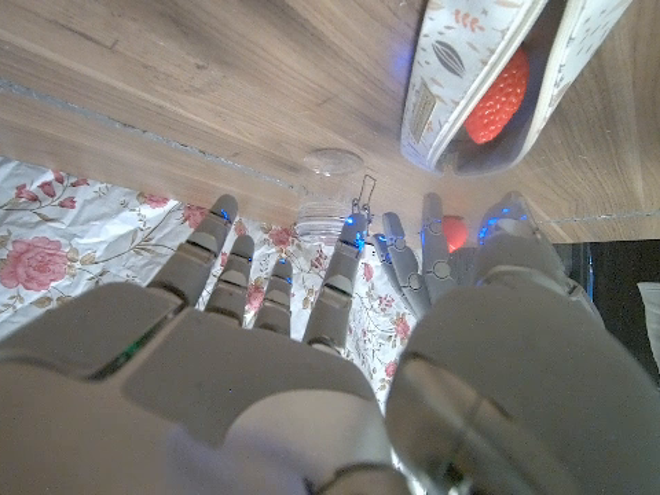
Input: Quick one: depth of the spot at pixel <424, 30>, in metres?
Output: Close to 0.176 metres.
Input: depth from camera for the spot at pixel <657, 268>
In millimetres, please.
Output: Its depth is about 976 millimetres.
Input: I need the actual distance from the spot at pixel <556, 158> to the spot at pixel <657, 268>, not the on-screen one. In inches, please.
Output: Roughly 38.3 inches in a straight line.
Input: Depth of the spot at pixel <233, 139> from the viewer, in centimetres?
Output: I'd estimate 32.6 centimetres.
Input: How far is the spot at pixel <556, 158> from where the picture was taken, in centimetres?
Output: About 33.2 centimetres from the camera.
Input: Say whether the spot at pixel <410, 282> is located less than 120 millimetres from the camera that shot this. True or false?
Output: false
